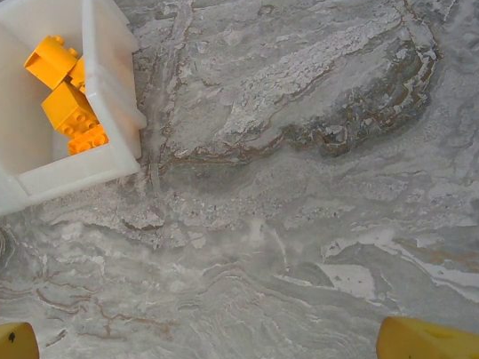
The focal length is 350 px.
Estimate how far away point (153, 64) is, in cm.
33.3
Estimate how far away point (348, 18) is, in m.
0.27
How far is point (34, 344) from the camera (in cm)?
9.2
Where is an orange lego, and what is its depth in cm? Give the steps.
Pixel: (67, 107)
Opposite edges: (56, 88), (81, 133)
Apparent size = √((81 − 56)² + (133 − 88)²) = 51 px
Real size ≈ 4.7 cm
Depth = focal length × real size / apparent size = 350 × 4.7 / 51 = 32.3 cm
